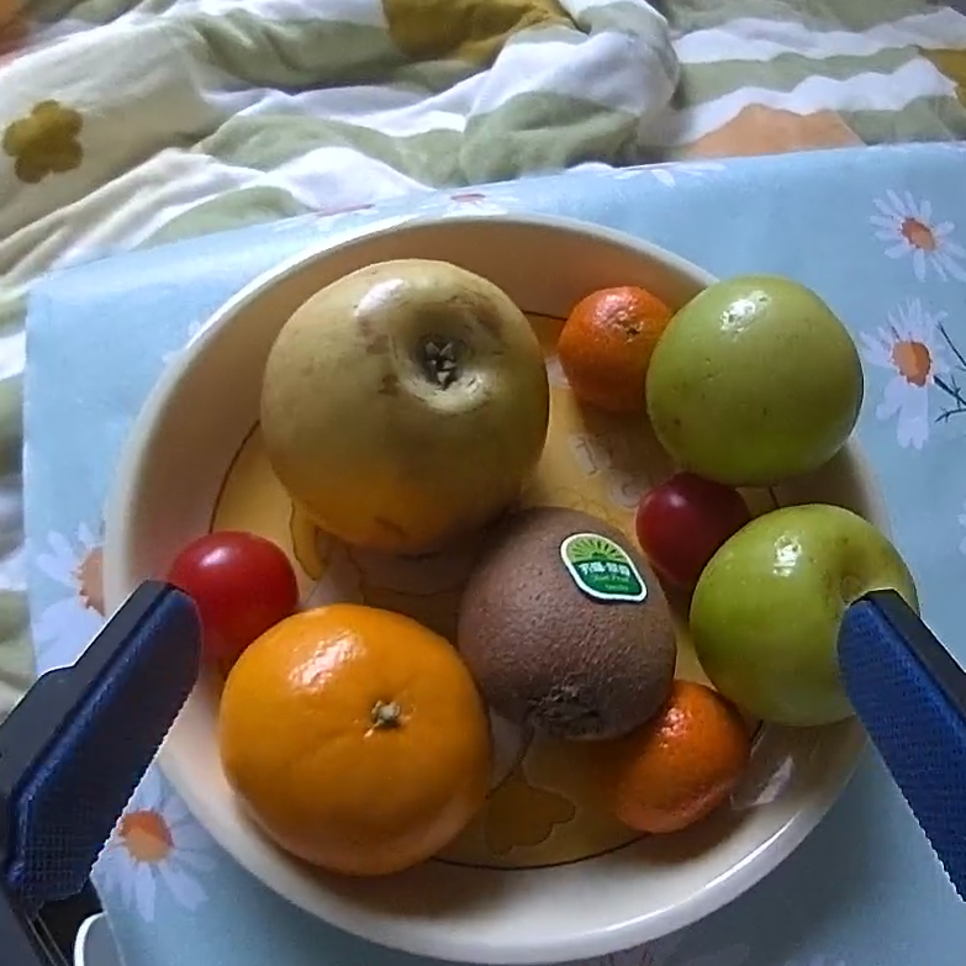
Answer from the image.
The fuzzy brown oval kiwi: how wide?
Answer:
About 4.3cm across.
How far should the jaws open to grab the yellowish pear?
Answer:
My estimate is 6.8cm.
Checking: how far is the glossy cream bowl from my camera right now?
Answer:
I'd say 13.6cm.
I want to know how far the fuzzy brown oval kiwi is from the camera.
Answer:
Somewhere near 14.6cm.
